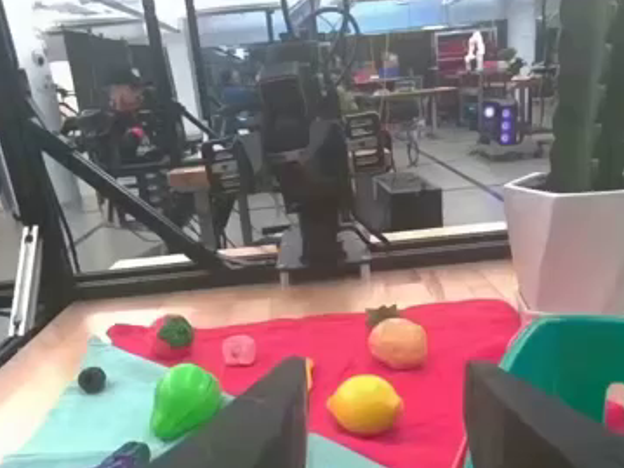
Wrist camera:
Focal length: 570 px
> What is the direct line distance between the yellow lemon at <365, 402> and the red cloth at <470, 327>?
20.4 cm
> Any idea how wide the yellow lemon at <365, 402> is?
4.7 cm
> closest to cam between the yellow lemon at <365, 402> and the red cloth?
the yellow lemon
